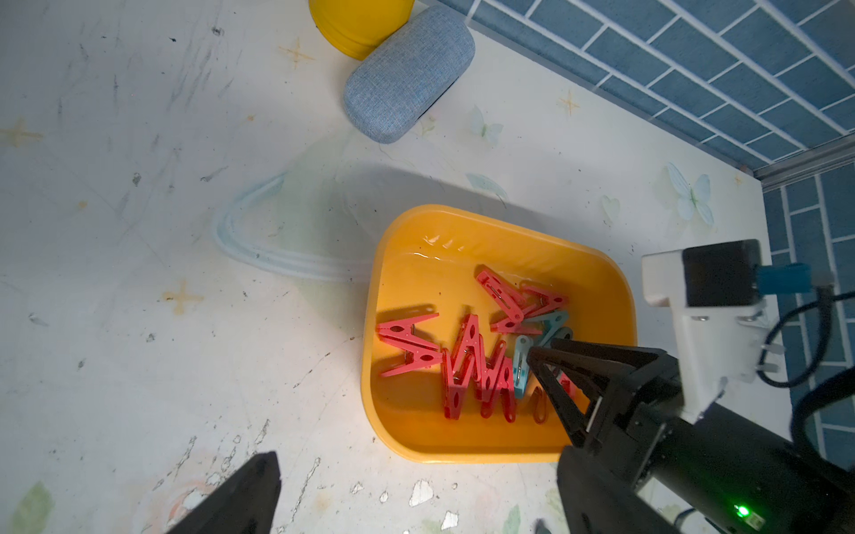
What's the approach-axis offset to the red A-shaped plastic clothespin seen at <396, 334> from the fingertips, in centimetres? 14.2
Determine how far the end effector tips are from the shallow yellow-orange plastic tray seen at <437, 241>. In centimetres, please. 19.3
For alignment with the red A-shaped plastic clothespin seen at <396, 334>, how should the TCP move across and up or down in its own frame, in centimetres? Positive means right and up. -1.9, -6.0
